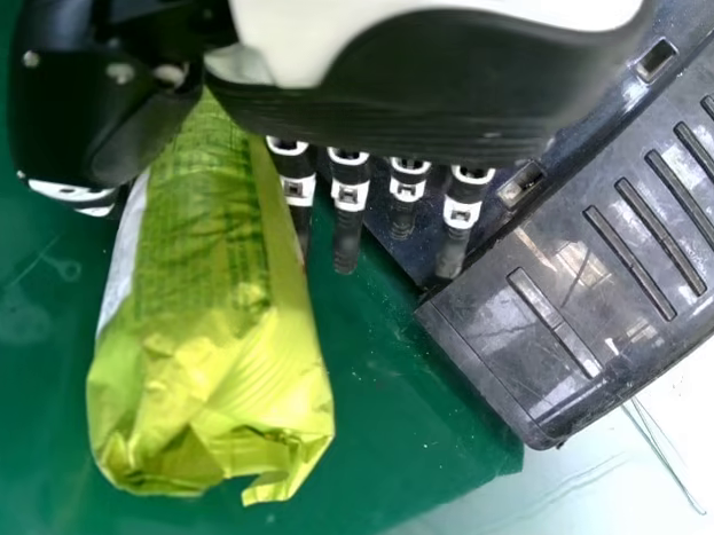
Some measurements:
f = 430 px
For the spot at pixel 682,104 versus the spot at pixel 586,360, closer to the camera is the spot at pixel 682,104.
For the spot at pixel 597,251 versus the spot at pixel 401,355, closer to the camera is the spot at pixel 597,251.
For the spot at pixel 606,122 versus the spot at pixel 472,383, closer to the camera is the spot at pixel 606,122.
From the lens, the spot at pixel 514,245 is about 18.7 cm away.
The distance from the spot at pixel 597,251 to the spot at pixel 606,122 is 6.2 cm.
